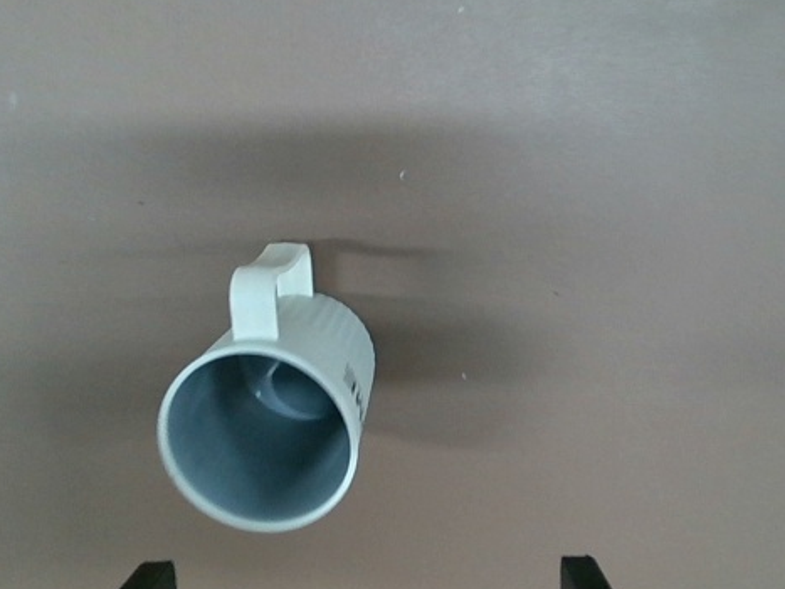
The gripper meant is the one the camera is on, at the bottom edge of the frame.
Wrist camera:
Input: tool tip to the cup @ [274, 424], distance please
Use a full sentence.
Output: The straight-line distance between the gripper tips and the cup @ [274, 424] is 196mm.
